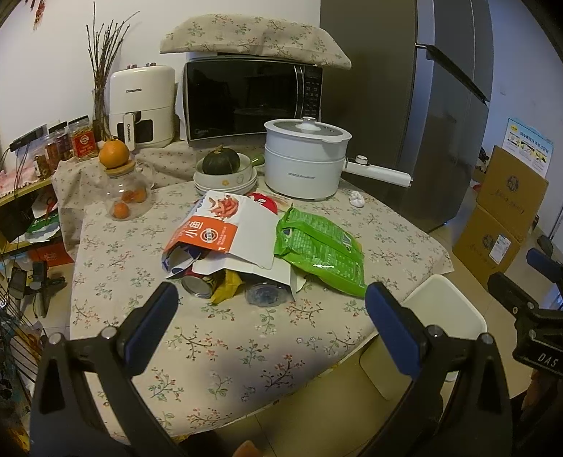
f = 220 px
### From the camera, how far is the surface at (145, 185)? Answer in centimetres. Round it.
51 cm, roughly.

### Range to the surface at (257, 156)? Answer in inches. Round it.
The surface at (257, 156) sits about 24 in away.

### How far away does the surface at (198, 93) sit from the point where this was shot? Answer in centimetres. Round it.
50 cm, roughly.

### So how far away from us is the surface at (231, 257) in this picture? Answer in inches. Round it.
11 in.

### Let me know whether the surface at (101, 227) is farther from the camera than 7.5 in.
Yep

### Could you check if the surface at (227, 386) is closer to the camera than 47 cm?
Yep

